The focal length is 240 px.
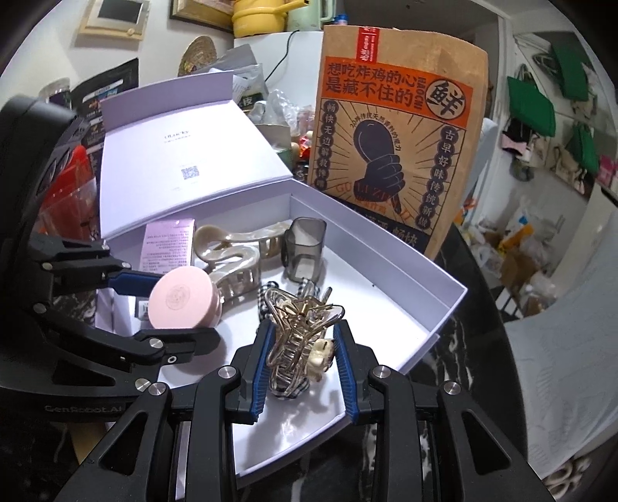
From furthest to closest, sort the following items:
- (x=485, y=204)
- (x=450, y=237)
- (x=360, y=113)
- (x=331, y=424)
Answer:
(x=485, y=204), (x=450, y=237), (x=360, y=113), (x=331, y=424)

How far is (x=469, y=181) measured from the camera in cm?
39.3

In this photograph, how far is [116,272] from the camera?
0.122 m

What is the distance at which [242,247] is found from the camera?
0.625 ft

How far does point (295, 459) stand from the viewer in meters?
0.100

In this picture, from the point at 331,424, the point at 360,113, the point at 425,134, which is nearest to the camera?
the point at 331,424

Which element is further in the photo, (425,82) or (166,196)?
(166,196)

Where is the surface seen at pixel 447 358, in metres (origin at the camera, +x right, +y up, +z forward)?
(0.115, -0.076, 0.155)

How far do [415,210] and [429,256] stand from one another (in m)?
0.048

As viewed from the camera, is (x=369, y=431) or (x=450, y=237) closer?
(x=369, y=431)

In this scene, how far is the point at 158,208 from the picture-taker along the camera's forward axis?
7.80 inches

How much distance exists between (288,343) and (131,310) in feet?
0.553

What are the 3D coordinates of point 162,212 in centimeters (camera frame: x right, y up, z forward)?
(-13.8, 5.0, 19.8)

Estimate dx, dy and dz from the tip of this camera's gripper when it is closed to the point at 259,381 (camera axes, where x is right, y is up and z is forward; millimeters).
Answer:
(-17, -5, -53)

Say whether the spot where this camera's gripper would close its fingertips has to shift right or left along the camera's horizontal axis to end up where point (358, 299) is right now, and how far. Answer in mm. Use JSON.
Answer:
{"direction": "right", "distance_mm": 46}

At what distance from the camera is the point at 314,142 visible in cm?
22.1

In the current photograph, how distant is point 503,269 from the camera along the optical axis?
1.242 meters

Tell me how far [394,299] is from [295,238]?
0.100 meters

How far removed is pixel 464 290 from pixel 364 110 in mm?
170

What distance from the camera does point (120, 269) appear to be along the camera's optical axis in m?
0.125

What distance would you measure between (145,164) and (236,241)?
0.533 ft

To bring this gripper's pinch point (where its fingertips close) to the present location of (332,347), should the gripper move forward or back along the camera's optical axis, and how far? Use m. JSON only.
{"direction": "back", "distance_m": 0.026}

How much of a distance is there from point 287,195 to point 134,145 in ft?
0.728

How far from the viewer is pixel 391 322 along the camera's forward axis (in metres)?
0.180

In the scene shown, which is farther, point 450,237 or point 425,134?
point 450,237

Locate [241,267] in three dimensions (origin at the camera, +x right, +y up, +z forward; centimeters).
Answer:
(-4.7, -0.3, 17.4)

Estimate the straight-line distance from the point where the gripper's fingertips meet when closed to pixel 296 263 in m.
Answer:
0.081
